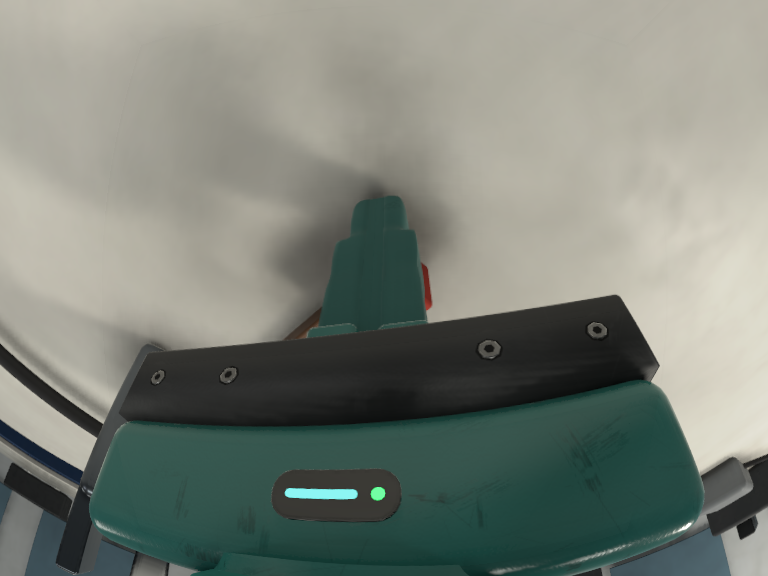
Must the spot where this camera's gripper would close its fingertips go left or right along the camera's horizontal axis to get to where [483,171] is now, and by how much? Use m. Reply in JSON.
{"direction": "right", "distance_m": 0.043}

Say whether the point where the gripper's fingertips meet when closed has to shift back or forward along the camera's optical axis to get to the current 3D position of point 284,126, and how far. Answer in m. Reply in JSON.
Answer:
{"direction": "back", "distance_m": 0.020}

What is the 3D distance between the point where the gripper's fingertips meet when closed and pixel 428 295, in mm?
38

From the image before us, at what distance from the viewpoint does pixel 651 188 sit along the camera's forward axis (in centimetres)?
13.9

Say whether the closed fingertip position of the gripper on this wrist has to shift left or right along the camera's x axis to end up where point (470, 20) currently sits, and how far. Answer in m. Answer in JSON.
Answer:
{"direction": "right", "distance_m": 0.032}

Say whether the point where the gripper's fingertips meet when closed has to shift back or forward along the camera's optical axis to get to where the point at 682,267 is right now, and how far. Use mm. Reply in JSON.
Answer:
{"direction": "forward", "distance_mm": 19}

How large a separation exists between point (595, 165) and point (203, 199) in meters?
0.180

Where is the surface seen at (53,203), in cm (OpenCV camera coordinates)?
(-19.6, -5.0, 14.5)

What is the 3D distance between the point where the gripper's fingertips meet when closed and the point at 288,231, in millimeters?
46

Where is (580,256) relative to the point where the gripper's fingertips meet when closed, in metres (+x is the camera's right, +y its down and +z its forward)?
(0.103, 0.013, 0.018)

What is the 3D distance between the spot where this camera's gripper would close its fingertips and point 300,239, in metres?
0.042

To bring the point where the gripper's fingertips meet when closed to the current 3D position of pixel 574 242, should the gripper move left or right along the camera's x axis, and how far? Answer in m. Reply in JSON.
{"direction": "right", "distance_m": 0.097}

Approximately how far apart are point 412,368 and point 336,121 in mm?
107

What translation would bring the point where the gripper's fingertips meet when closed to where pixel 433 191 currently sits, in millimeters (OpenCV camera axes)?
(22, -12, -1)

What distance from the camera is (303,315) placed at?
0.197 m

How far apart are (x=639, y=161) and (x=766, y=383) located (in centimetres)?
49.1

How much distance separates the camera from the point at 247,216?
0.157m

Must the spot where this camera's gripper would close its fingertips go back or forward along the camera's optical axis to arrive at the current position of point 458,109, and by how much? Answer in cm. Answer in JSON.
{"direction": "back", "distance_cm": 2.5}

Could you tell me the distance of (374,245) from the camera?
116 millimetres

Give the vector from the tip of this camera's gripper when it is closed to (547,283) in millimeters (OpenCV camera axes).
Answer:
(89, 27, 30)
